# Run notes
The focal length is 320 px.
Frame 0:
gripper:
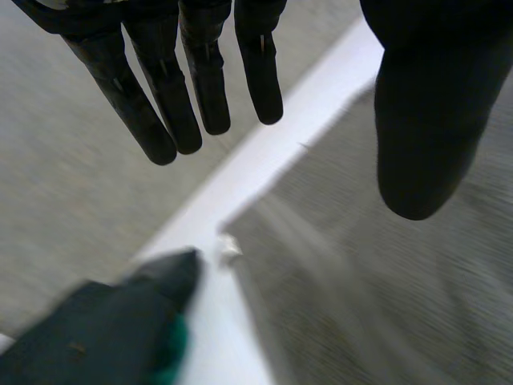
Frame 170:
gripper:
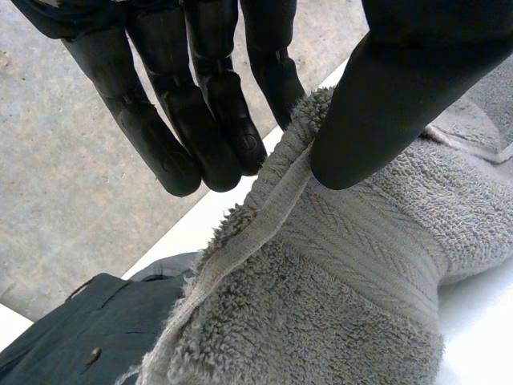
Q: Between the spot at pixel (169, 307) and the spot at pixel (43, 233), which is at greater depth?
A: The spot at pixel (43, 233)
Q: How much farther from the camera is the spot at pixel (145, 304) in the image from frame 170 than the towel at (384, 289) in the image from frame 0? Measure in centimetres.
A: 10.2 cm
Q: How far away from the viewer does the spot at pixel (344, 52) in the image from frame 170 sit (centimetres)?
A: 78.3 cm
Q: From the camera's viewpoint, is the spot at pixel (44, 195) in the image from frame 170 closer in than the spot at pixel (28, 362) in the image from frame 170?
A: No
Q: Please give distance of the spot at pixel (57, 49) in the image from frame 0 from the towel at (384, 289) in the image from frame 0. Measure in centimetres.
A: 64.3 cm
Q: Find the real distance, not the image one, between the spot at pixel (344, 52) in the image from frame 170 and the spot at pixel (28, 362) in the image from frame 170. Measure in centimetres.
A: 83.6 cm
